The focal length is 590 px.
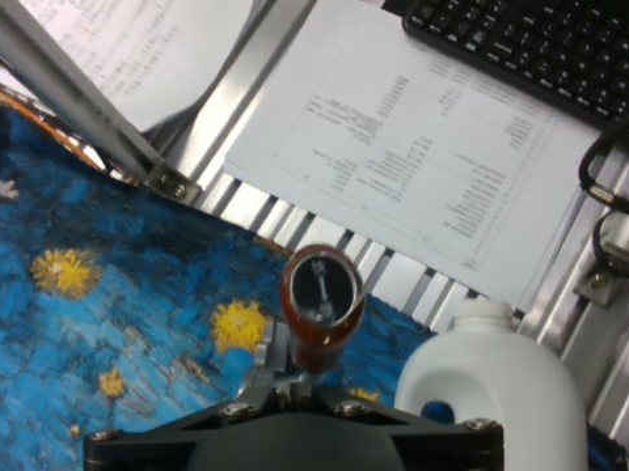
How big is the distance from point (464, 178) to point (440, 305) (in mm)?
119

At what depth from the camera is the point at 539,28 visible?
551 mm

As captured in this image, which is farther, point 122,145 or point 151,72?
point 151,72

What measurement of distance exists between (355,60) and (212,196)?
19.5cm

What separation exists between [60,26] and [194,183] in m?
0.25

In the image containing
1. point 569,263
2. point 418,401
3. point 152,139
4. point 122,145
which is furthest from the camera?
point 152,139

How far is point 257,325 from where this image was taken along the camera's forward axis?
1.705 feet

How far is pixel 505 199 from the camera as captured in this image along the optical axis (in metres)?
0.53

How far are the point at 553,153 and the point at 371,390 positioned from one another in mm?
267

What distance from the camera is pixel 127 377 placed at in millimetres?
517

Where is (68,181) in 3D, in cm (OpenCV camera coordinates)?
(-24.0, -5.3, 57.7)

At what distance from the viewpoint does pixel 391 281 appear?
0.52 m

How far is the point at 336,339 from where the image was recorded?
274 millimetres

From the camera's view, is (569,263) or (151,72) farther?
(151,72)

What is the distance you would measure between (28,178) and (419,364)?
1.381ft

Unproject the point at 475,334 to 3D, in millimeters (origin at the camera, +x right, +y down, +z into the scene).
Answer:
(110, 68, 410)

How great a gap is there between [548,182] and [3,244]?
50.9cm

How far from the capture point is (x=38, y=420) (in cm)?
51.3

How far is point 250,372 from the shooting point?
44.4 cm

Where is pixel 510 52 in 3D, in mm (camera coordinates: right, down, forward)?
(180, -168, 547)

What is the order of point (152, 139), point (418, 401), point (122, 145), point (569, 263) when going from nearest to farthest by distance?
point (418, 401) < point (122, 145) < point (569, 263) < point (152, 139)

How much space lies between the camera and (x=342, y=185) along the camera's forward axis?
54.9 cm
